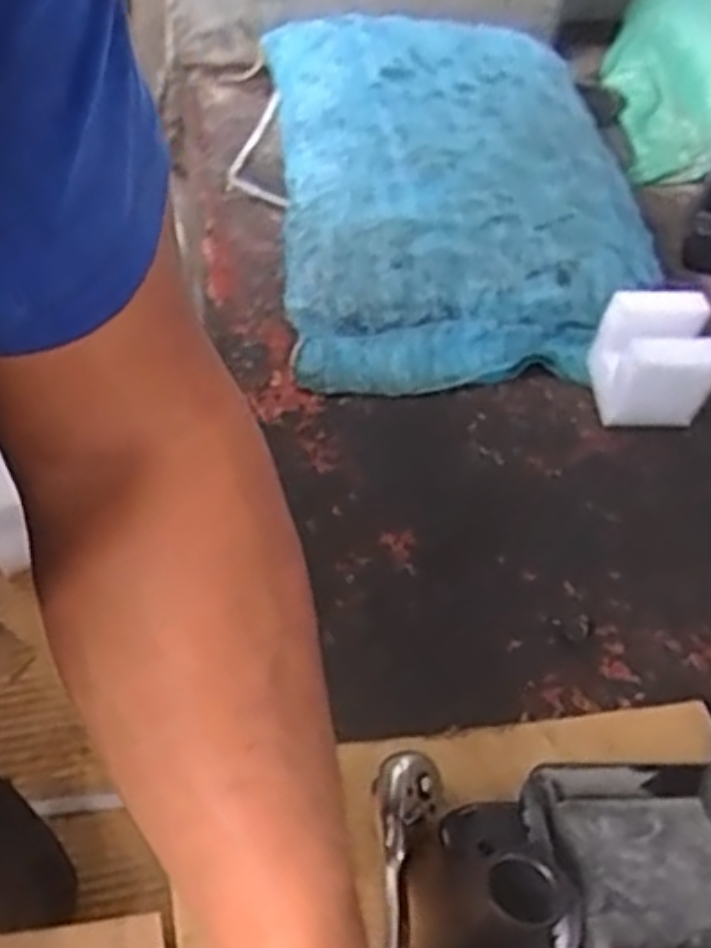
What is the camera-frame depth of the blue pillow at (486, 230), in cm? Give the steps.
Edge pixels: (284, 270), (663, 273)
Actual size parallel to the image plane ≈ 30.1 cm
Size in pixels = √((663 − 284)² + (273 − 270)²) = 379 px
Focal length ≈ 1010 px
Distance = focal length × actual size / size in pixels = 1010 × 30.1 / 379 = 80.2 cm
